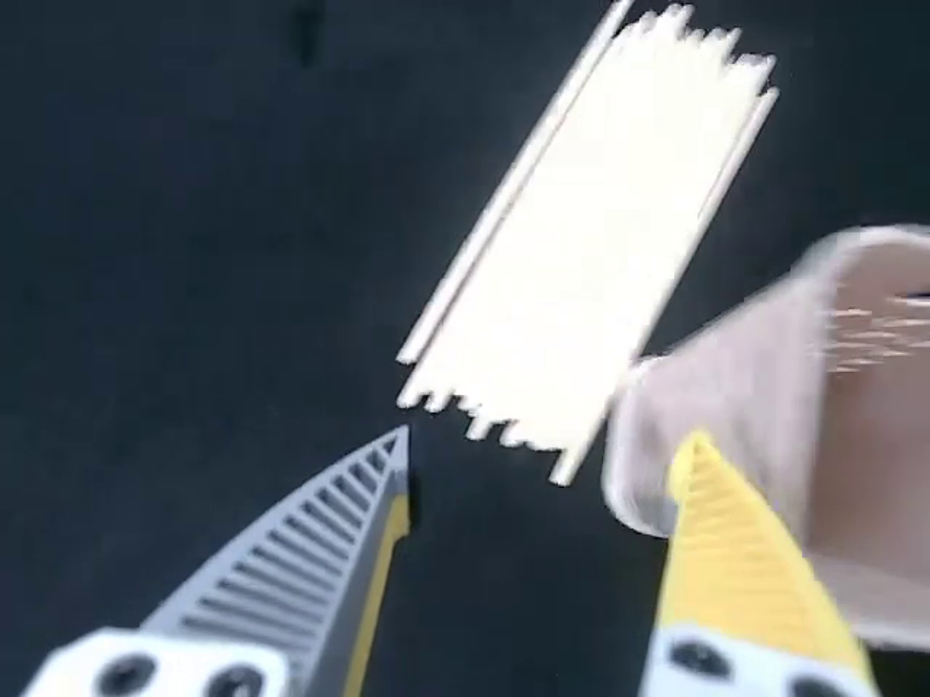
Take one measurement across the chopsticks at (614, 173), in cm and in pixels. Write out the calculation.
Actual size ≈ 20.9 cm
Edges: (474, 438), (691, 31)
Size in pixels = √((691 - 474)² + (438 - 31)²) = 461 px
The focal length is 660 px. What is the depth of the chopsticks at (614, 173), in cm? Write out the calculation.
Depth = focal length · actual size / size in pixels = 660 · 20.9 / 461 = 29.9 cm
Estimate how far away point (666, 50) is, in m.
0.30
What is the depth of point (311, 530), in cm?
10.0
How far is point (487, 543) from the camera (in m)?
0.27
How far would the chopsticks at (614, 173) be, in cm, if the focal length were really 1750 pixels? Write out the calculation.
Depth = focal length · actual size / size in pixels = 1750 · 20.9 / 461 = 79.3 cm
